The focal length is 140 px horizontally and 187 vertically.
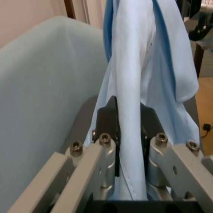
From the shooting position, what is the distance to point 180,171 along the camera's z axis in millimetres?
72

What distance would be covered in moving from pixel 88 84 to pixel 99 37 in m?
0.192

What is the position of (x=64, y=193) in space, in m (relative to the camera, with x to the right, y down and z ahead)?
(-0.018, 0.028, 0.061)

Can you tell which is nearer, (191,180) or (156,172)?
(191,180)

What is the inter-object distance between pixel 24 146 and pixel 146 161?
536mm

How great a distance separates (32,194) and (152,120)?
3.33 inches

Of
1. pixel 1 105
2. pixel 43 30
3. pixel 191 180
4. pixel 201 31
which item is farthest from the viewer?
pixel 43 30

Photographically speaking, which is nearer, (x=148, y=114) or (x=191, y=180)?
(x=191, y=180)

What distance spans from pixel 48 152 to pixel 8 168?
17.4 cm

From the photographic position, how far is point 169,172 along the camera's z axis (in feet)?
0.266

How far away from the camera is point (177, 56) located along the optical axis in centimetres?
16.3

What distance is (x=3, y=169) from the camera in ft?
1.479

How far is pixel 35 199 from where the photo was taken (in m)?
0.061

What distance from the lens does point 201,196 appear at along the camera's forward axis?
60 mm

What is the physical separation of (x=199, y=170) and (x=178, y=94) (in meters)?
0.119

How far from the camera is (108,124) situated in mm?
106

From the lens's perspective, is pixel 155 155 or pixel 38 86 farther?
pixel 38 86

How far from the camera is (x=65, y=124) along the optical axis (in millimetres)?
733

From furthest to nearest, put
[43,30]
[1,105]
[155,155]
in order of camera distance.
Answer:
[43,30] → [1,105] → [155,155]

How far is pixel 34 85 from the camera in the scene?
0.561 m

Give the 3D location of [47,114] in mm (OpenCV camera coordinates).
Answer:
(-252, 25, 620)

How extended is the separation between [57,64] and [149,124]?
0.644m

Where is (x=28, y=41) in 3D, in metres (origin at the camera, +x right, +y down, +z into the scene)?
(-0.303, -0.187, 0.564)
